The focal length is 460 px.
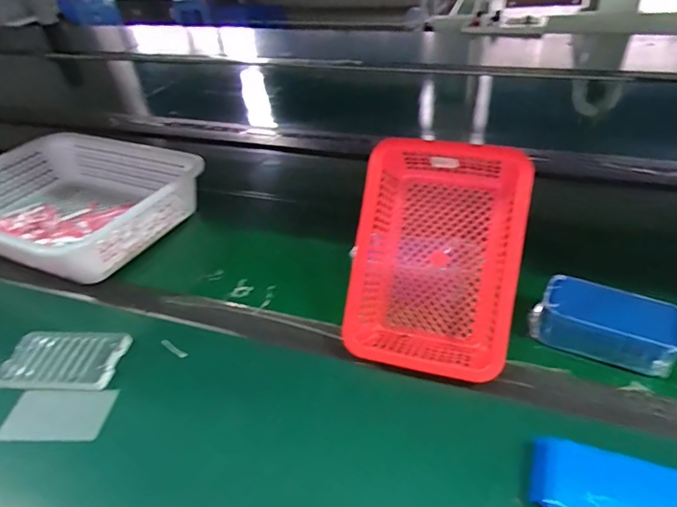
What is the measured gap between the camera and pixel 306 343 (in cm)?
50.8

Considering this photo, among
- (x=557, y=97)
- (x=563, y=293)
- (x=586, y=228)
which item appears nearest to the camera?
(x=563, y=293)

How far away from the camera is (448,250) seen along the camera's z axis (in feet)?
1.60

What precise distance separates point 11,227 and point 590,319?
72.0 centimetres

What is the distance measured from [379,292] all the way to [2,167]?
0.54 m

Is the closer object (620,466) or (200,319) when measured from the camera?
(620,466)

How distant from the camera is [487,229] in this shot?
481 mm

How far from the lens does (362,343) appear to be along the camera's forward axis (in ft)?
1.51

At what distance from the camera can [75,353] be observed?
48.9 centimetres

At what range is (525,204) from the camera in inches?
16.28

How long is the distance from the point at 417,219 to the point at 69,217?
50.3 cm

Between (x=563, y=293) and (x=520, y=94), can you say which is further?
(x=520, y=94)

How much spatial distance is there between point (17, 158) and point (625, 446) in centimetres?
79.8

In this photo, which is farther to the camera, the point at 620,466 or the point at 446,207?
the point at 446,207

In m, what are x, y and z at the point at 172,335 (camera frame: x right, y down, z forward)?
(-0.186, 0.093, 0.526)

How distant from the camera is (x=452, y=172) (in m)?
0.48

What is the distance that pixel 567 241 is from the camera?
92.4 centimetres

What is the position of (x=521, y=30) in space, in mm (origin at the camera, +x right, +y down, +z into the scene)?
(550, -668, 1353)

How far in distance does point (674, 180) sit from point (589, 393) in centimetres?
45.6

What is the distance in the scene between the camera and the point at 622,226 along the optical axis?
89.6 centimetres

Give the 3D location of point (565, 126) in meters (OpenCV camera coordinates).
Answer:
(0.822, -0.458, 1.627)

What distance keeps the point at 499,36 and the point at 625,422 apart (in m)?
1.28

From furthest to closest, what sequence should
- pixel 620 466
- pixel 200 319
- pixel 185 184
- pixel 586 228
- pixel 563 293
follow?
pixel 586 228 → pixel 185 184 → pixel 200 319 → pixel 563 293 → pixel 620 466
